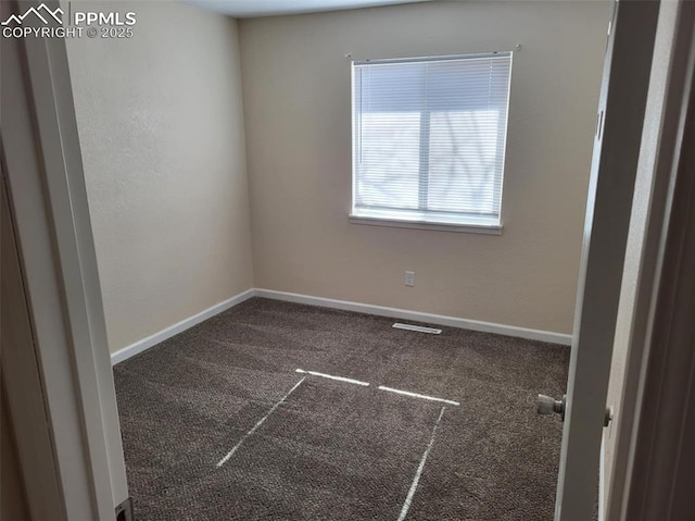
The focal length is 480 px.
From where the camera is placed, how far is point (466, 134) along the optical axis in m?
3.52

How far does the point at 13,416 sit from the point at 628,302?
1323 millimetres

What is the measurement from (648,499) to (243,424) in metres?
2.23

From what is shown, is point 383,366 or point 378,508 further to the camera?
point 383,366

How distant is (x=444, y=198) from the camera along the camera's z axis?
374cm

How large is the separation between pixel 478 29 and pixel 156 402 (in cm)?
319

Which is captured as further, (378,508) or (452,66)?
(452,66)

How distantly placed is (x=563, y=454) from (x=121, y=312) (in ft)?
10.2

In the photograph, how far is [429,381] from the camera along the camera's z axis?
3002mm

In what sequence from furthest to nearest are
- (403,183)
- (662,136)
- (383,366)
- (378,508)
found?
1. (403,183)
2. (383,366)
3. (378,508)
4. (662,136)

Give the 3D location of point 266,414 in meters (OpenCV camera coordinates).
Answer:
(-0.45, 0.85, 2.63)

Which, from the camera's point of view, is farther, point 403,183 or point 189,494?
point 403,183

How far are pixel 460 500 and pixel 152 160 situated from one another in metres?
2.89

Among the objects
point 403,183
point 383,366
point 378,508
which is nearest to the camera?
point 378,508

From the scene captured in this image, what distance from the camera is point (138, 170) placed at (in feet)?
10.8

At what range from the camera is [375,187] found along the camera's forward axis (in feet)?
13.1

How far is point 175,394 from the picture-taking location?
2.86 metres

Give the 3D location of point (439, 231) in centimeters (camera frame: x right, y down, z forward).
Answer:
(72, -23, 374)

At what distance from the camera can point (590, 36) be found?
3023 mm

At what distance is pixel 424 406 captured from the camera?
2.73 meters

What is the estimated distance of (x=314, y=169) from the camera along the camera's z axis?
4090 millimetres

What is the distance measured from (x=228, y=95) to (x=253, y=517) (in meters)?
3.29

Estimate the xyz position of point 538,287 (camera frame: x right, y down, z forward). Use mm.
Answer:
(1414, 201, 3531)
